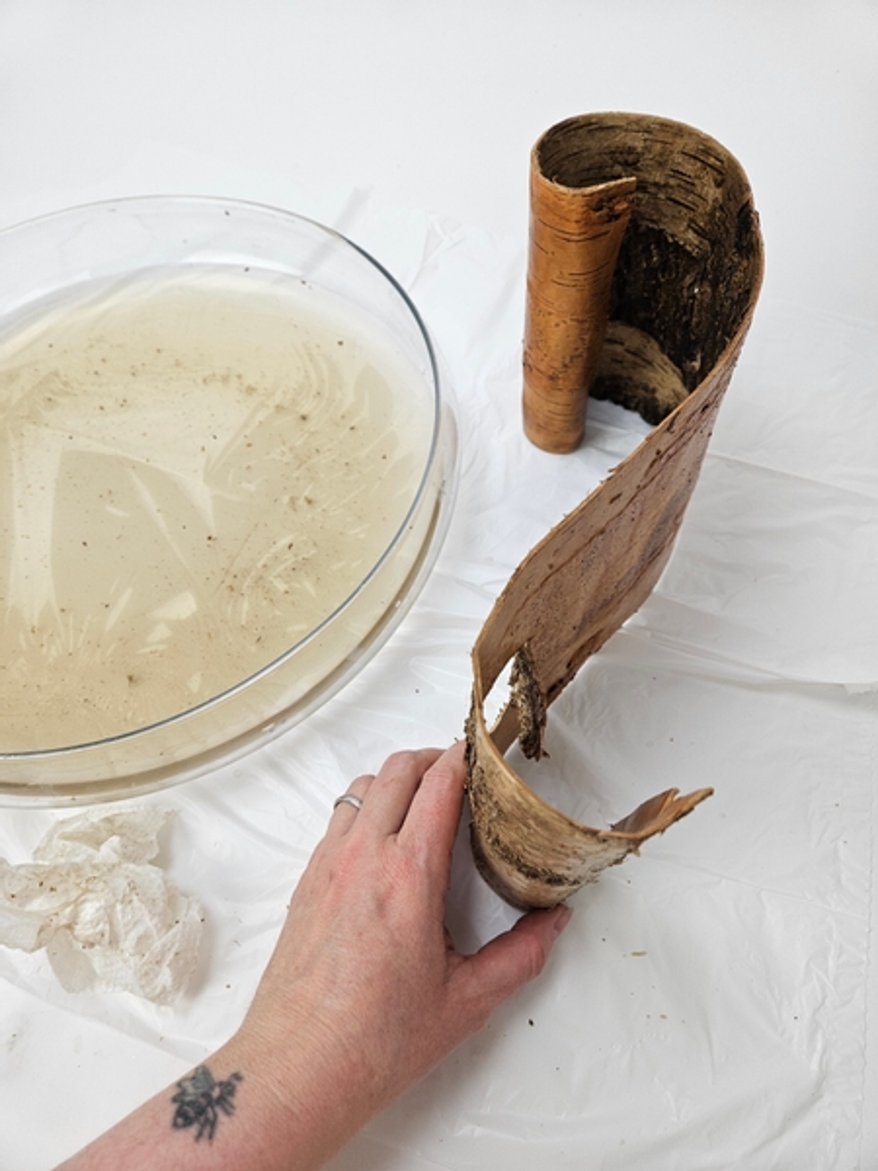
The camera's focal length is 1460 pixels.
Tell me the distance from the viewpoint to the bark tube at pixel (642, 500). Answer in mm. 559 mm
